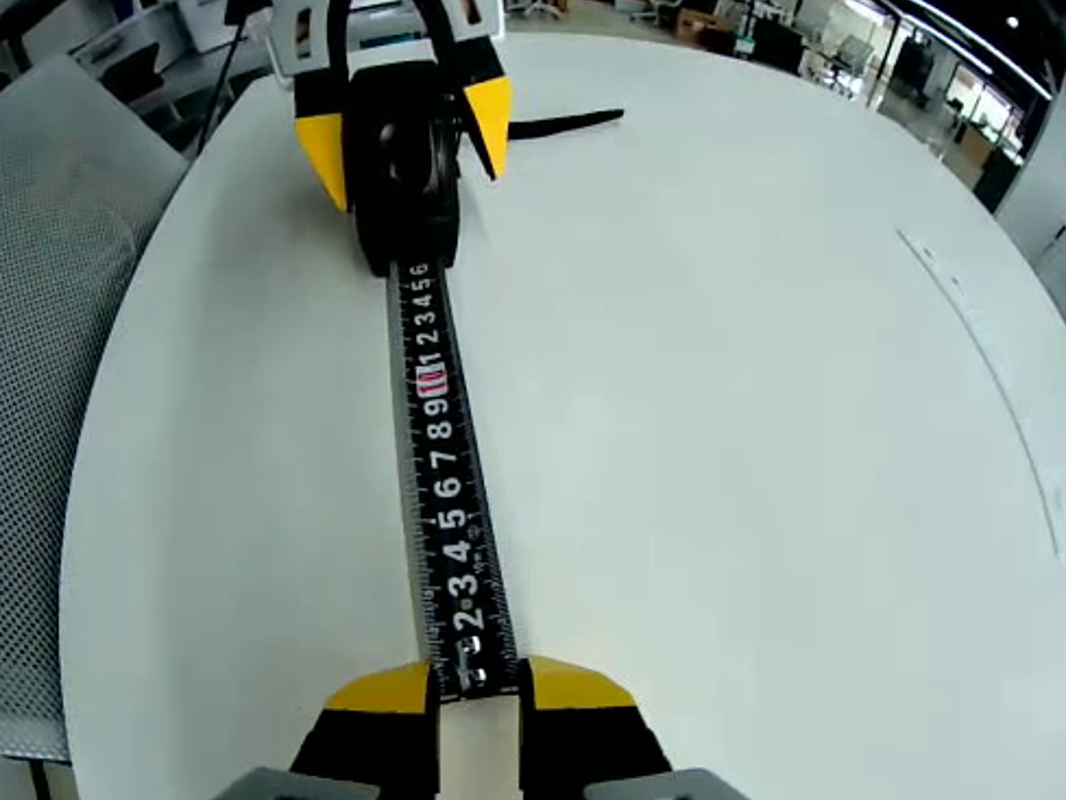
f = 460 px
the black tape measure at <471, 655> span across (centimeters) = 2.5
